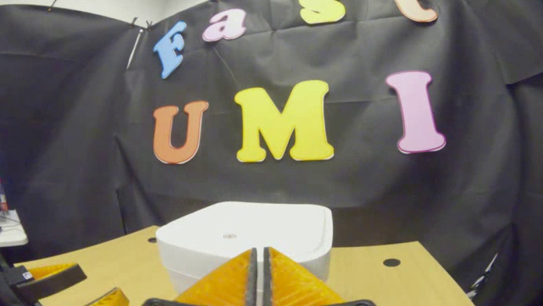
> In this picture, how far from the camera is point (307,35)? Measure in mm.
Around 723 millimeters.
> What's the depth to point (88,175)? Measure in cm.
Around 82.6 centimeters.
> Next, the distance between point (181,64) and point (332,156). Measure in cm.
Around 84.8 centimeters.
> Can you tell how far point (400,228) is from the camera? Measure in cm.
Around 60.8 centimeters.
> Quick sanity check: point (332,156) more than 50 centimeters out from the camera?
Yes.
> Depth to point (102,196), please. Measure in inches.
Around 34.8 inches.
